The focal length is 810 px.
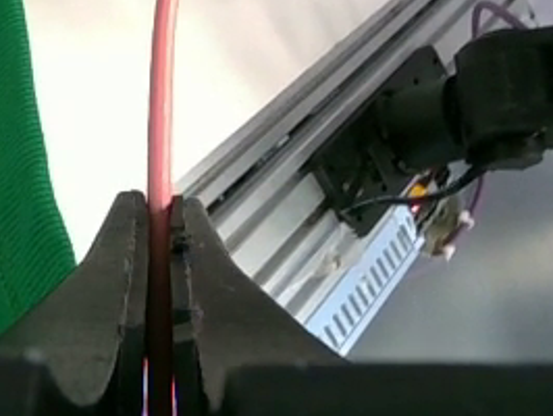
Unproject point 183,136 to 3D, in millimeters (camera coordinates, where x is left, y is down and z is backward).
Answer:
(57, -44, -495)

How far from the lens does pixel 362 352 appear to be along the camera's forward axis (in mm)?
578

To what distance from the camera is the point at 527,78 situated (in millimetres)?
528

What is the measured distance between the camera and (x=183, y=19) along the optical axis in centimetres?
50.7

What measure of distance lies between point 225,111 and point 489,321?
30.9cm

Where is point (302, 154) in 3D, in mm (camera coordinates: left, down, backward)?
(-17, -37, -560)

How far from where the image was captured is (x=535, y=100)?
0.525 metres

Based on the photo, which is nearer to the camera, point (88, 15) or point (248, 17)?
point (88, 15)

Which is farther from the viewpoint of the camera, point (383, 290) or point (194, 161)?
point (383, 290)

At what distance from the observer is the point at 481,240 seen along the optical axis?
2.332 feet

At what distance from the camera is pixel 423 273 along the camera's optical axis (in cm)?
64.2

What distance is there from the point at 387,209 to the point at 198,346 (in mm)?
539

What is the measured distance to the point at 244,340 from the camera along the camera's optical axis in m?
0.085

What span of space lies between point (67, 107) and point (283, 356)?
0.380 m

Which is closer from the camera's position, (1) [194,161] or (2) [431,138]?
(1) [194,161]

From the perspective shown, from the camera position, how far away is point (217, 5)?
53.2 centimetres

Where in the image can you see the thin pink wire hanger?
(165,38)

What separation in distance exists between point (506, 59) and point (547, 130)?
2.03 inches
